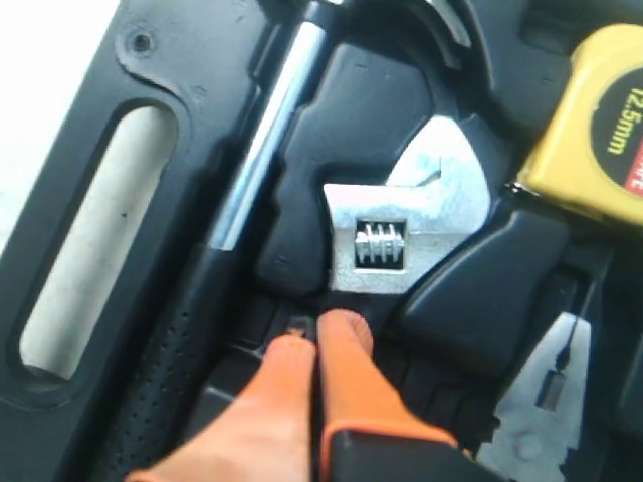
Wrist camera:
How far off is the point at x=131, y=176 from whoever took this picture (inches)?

~7.2 in

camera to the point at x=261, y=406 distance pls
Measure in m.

~0.078 m

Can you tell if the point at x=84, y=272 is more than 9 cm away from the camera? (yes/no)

yes

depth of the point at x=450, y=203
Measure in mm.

~144 mm

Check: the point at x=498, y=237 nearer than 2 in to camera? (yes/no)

no

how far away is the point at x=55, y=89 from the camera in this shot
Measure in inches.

~7.4 in

